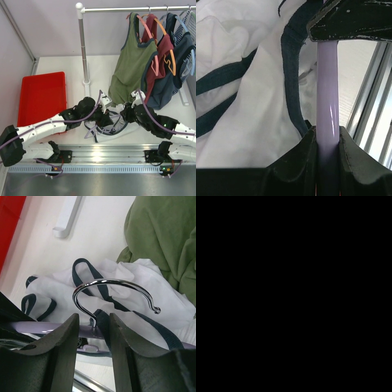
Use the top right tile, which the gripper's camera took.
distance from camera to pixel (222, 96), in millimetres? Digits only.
217
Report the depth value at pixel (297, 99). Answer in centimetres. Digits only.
20.2
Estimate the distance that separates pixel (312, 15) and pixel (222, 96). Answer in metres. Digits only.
0.120
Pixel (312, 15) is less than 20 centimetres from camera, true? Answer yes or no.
yes
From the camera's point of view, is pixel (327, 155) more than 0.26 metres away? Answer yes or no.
no
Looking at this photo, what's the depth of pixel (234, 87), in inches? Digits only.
8.6
